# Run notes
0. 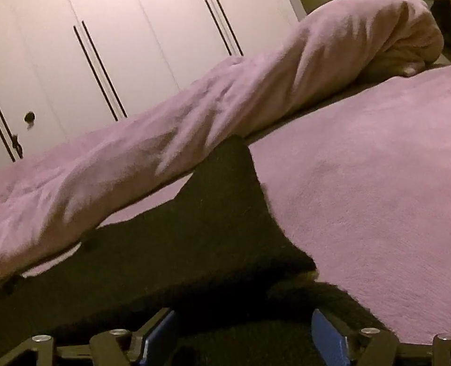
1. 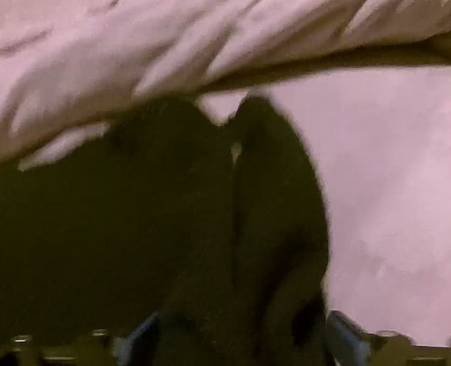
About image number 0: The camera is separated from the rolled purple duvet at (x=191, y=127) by 551 mm.
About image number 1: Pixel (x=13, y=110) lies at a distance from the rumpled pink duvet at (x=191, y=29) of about 238 mm.
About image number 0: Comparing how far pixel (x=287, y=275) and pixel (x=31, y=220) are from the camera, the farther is pixel (x=31, y=220).
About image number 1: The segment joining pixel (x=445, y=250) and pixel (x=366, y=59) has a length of 317 mm.
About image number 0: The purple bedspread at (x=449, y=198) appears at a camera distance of 174 mm.
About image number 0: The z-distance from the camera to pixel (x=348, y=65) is 578 mm.
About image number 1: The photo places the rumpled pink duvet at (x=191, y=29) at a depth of 384 mm.
